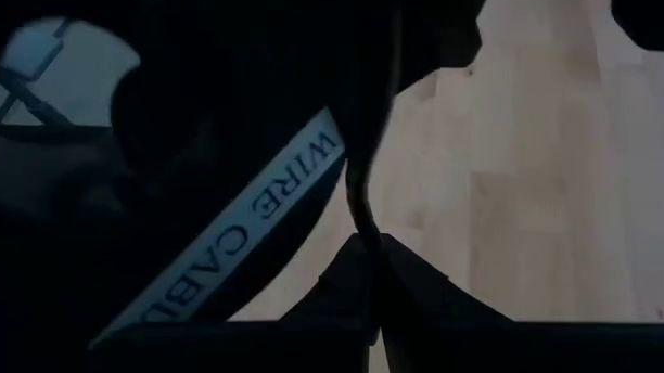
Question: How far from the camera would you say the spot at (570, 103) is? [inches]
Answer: About 14.3 in.

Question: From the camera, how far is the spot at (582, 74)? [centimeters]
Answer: About 37.6 cm.

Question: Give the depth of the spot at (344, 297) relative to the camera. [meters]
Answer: About 0.066 m.

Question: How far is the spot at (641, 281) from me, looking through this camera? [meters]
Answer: About 0.281 m.

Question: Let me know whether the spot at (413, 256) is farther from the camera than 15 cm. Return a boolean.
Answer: False

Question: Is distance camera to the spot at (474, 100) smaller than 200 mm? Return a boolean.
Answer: False

